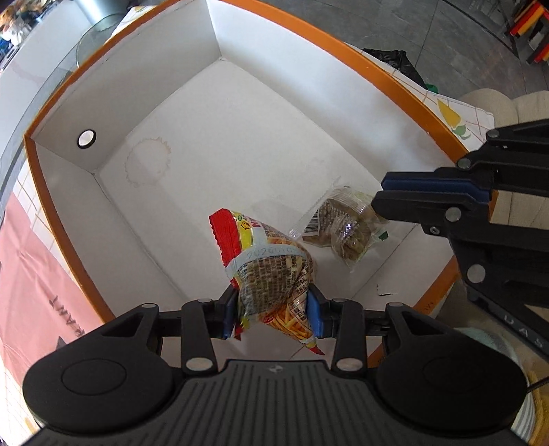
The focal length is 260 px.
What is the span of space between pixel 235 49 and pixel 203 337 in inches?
10.60

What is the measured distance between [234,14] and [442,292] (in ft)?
0.854

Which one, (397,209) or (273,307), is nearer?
(397,209)

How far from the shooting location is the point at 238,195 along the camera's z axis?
0.669 ft

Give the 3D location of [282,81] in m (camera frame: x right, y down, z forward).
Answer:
(0.006, -0.141, 0.213)

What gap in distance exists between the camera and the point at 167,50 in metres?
0.187

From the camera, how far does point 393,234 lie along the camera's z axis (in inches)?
7.57

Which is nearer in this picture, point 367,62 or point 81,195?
point 367,62

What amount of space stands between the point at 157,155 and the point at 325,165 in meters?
0.152

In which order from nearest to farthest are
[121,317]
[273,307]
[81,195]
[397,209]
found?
[121,317] < [397,209] < [273,307] < [81,195]

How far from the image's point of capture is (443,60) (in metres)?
0.699

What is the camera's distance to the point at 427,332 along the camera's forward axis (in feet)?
0.244

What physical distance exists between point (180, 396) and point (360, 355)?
0.049m

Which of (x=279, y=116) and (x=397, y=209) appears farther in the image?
(x=279, y=116)

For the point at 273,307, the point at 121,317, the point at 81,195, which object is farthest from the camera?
the point at 81,195

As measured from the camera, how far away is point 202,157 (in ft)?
0.687

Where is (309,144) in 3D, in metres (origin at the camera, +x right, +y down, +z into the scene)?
(0.029, -0.073, 0.208)

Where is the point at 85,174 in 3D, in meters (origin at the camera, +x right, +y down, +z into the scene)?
(-0.197, -0.057, 0.206)

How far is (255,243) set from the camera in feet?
0.394

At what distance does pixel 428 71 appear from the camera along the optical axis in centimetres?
68.8

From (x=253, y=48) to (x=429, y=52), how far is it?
3.222ft

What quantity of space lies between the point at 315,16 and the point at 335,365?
110.4 centimetres

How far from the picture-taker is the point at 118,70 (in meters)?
0.163
